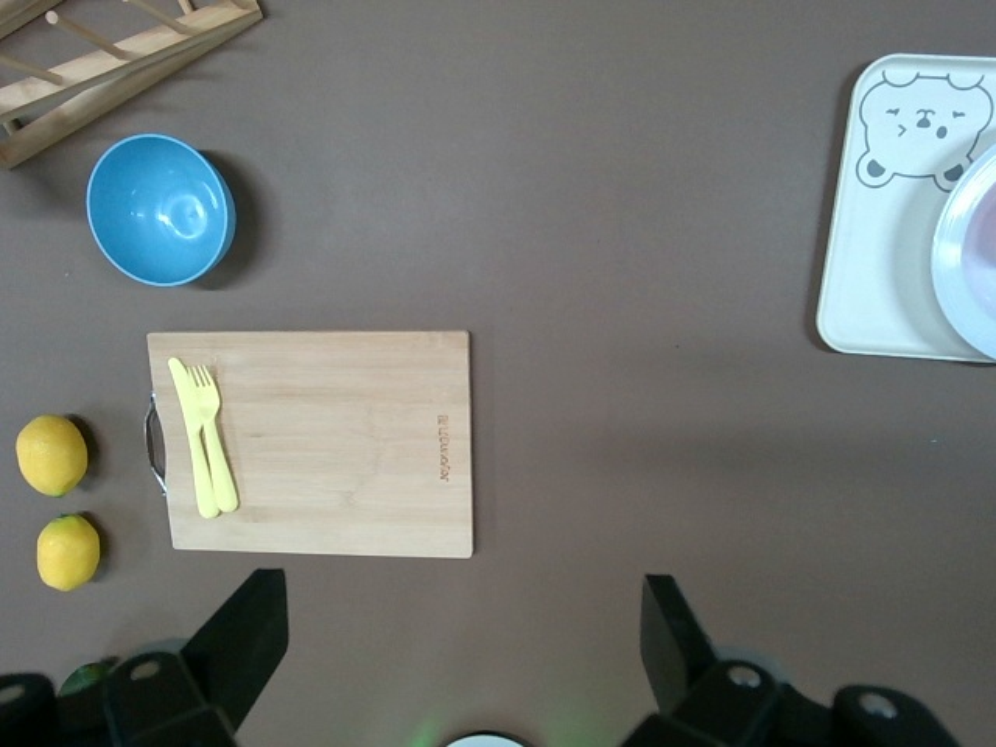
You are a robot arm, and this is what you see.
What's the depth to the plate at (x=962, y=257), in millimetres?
Somewhere near 560 millimetres.
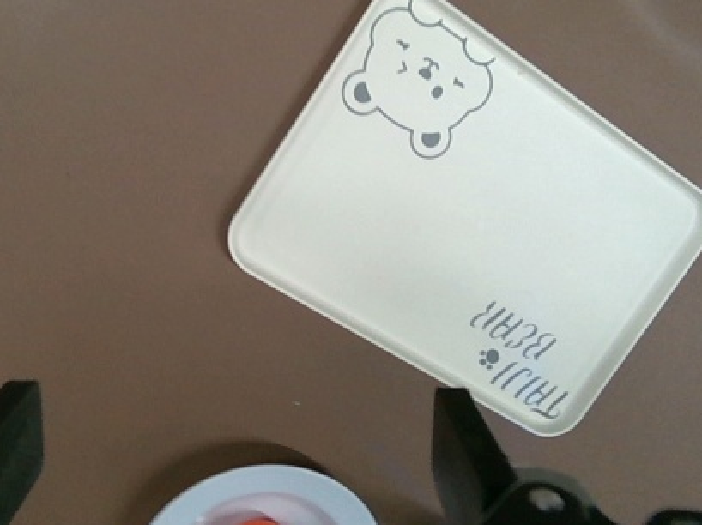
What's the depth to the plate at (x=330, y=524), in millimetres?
Somewhere near 582 millimetres.
